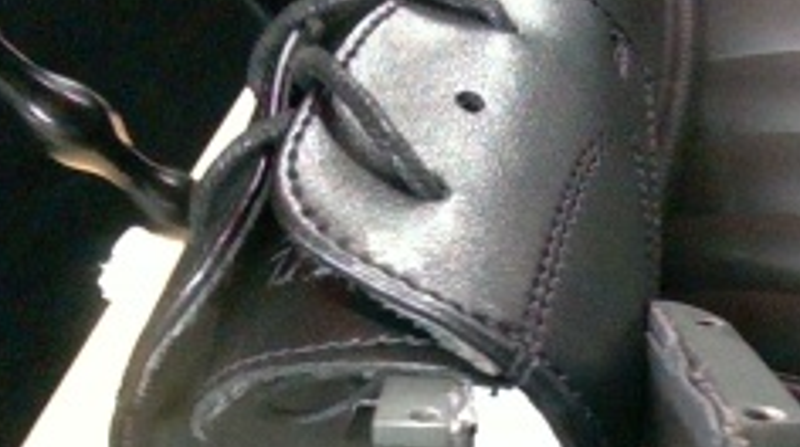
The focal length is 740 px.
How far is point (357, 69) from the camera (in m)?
0.10
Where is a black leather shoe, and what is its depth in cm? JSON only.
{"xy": [428, 198], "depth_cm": 9.0}
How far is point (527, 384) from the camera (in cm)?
8.3
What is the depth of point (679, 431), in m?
0.09
